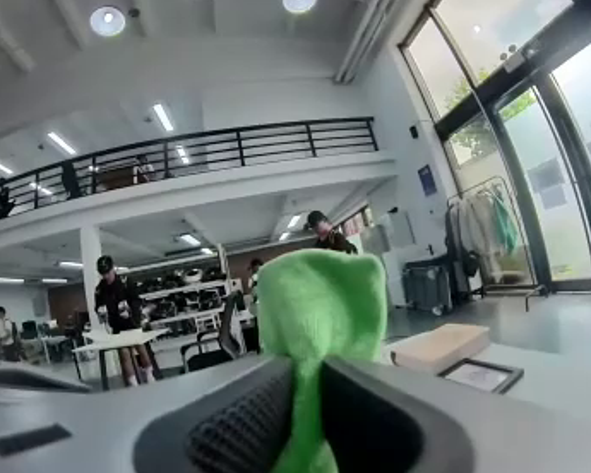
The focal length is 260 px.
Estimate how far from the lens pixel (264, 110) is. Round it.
442 centimeters
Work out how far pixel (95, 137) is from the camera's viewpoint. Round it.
539 centimeters
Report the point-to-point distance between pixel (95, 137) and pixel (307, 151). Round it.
545 centimeters
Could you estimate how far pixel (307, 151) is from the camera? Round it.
442 centimeters
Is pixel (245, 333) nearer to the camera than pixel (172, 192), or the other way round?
pixel (172, 192)
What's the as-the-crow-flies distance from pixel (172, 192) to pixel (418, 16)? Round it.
479 centimeters
